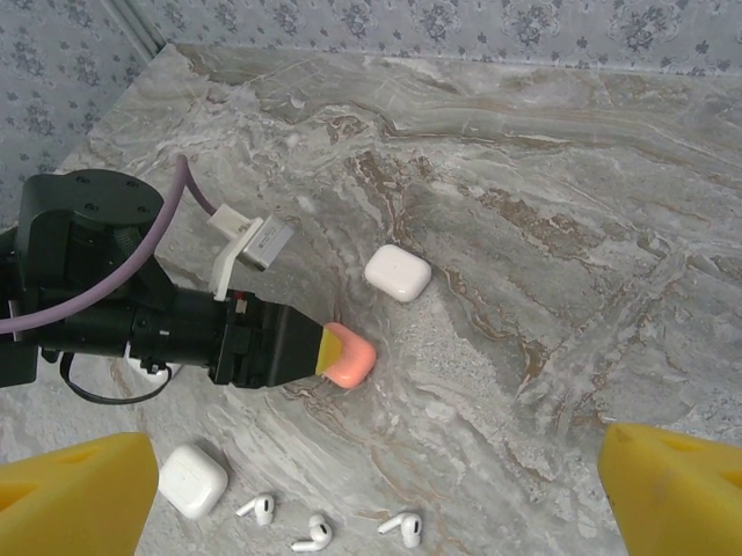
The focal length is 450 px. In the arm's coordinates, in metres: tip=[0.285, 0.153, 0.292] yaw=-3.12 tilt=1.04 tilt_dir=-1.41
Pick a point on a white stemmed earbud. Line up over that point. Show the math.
White stemmed earbud: at (408, 521)
Where the gripper would land: (466, 529)
Offset right in the image ≈ -0.040 m
Offset up in the image ≈ 0.005 m
Image right, in the arm's axes = (cos(yaw), sin(yaw)) = (cos(-3.12), sin(-3.12)) = (-1.000, -0.022)
Image up, in the arm's axes = (-sin(yaw), cos(yaw)) = (0.022, -1.000)
Move = offset right × image right + offset up × image up = -0.040 × (-1.000, -0.022) + 0.005 × (0.022, -1.000) = (0.040, -0.004) m
New position = tip + move = (0.285, 0.153) + (0.040, -0.004) = (0.325, 0.149) m
Length of the move = √(0.040² + (-0.004)²) = 0.040 m
Lined up to begin with (within 0.02 m)? 0.040 ≥ 0.02, so no
